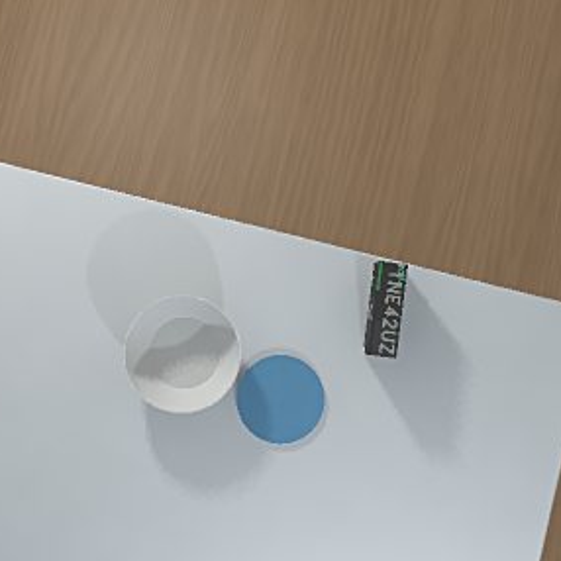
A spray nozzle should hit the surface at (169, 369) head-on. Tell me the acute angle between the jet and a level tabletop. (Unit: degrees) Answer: 89°
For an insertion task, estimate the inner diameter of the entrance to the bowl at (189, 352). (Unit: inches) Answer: 4.7 inches
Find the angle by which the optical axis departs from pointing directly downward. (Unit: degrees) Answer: 2°
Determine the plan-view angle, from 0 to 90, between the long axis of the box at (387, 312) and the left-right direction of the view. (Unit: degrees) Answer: 82°
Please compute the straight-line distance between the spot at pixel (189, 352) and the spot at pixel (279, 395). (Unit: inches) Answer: 4.2 inches
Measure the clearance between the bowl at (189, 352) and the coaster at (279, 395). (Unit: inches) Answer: 0.7 inches
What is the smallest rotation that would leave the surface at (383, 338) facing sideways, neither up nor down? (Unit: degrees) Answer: 90°
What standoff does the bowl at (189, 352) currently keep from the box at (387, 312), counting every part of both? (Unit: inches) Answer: 5.1 inches
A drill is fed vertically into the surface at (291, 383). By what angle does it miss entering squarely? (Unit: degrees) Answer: 0°
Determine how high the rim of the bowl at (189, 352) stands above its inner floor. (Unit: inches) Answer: 1.3 inches
